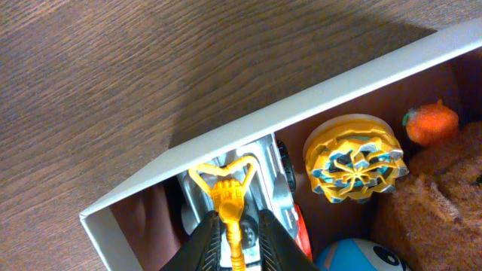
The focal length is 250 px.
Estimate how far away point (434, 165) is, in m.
0.116
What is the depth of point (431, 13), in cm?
15.1
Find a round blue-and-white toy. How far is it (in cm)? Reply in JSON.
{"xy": [354, 254], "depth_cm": 12.9}
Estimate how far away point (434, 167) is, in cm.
11.6
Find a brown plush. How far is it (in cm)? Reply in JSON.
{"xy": [427, 223], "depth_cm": 11.3}
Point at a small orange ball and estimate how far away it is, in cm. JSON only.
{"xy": [432, 123], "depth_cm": 12.3}
